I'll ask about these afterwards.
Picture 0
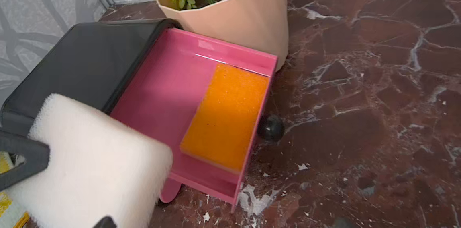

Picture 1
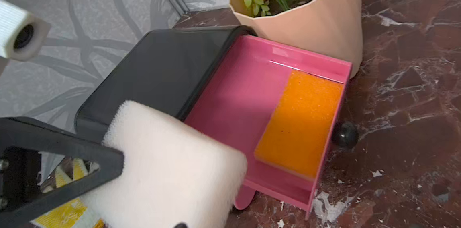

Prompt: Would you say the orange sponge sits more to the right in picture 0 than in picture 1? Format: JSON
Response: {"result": "no"}

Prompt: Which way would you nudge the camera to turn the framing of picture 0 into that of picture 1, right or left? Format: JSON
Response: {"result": "left"}

